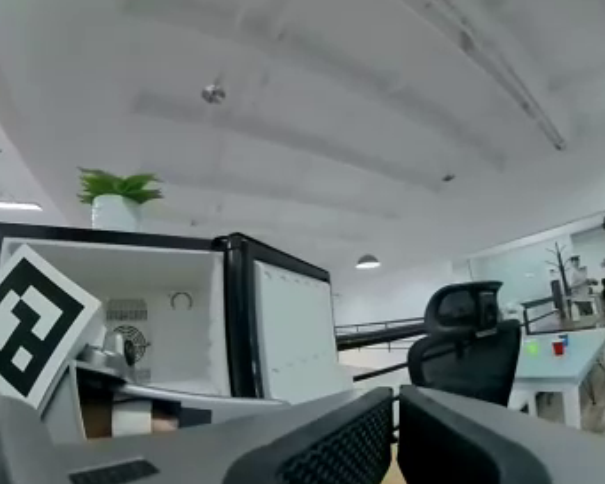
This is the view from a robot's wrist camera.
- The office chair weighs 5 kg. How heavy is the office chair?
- 5 kg
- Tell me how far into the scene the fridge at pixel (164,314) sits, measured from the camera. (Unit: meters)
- Roughly 0.60 m
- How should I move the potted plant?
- Grip the white pot gently from the sides, keep it upright, and avoid squeezing the leaves.
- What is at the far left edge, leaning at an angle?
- It is a white card with a black-and-white square marker pattern printed on it.
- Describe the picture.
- From a low wrist or gripper view, an open mini fridge with a potted plant on top stands in a bright white room, with a black mesh office chair and a table holding colourful cups to the right.
